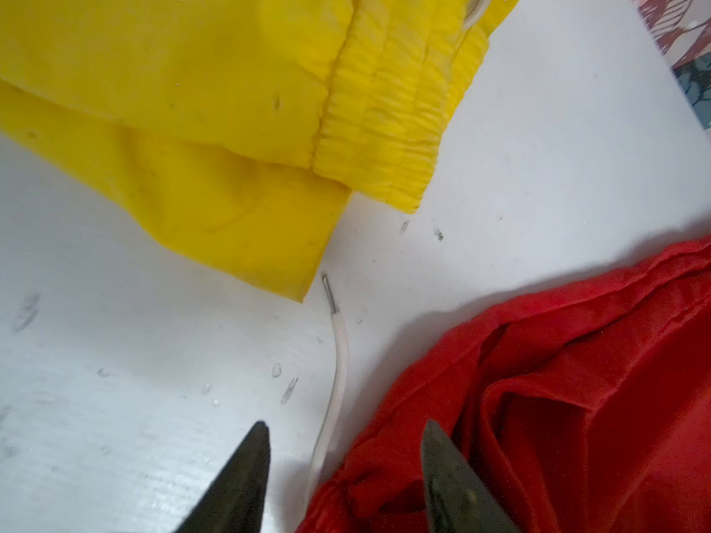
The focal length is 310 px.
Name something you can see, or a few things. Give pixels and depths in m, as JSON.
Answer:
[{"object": "white drawstring", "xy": [341, 353], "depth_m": 0.151}, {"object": "yellow shorts", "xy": [191, 111], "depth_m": 0.092}, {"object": "red shorts", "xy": [594, 395], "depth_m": 0.184}, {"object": "bare table", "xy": [49, 347], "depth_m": 0.103}]

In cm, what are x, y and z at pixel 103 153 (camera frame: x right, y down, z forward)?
(-8.0, -3.3, 9.3)

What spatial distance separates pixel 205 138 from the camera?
9.6 cm

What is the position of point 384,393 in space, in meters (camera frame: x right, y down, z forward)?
(0.015, 0.062, 0.162)

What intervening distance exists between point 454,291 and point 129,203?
0.520 feet

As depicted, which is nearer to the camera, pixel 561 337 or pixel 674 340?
pixel 561 337

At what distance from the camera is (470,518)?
0.063 metres

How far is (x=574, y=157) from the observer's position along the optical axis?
227mm

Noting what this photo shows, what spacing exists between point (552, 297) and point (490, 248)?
5.8 centimetres

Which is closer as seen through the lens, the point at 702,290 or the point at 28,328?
the point at 28,328

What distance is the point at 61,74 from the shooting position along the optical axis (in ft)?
0.263

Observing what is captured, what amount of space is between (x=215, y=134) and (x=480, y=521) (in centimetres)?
11.6

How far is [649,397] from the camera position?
0.227m

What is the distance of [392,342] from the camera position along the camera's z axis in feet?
0.536

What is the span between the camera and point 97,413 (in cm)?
10.9

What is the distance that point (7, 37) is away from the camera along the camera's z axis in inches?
2.92

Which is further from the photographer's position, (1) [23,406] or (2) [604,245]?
(2) [604,245]

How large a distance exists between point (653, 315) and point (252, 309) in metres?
0.278
